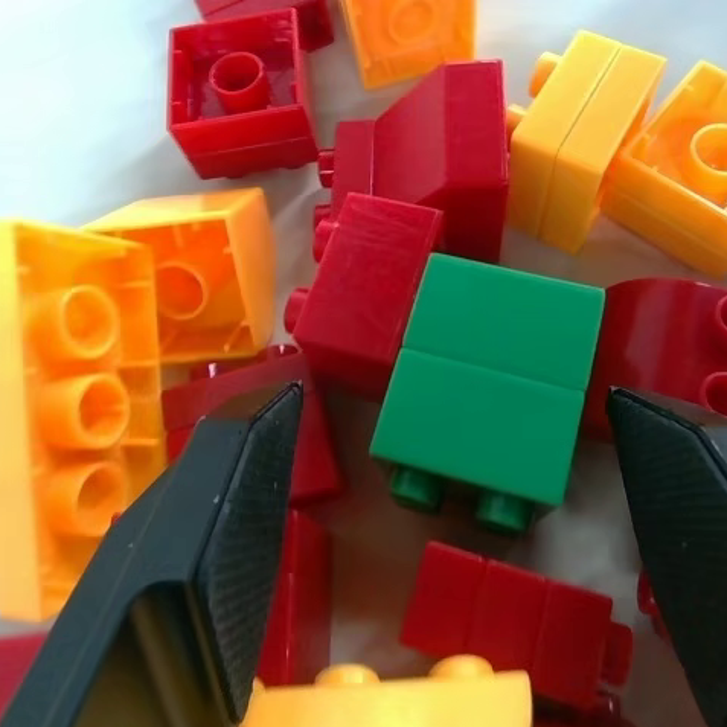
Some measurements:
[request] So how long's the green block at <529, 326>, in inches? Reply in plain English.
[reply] Around 1.2 inches long.
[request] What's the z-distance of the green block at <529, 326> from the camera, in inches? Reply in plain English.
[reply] 3.9 inches.
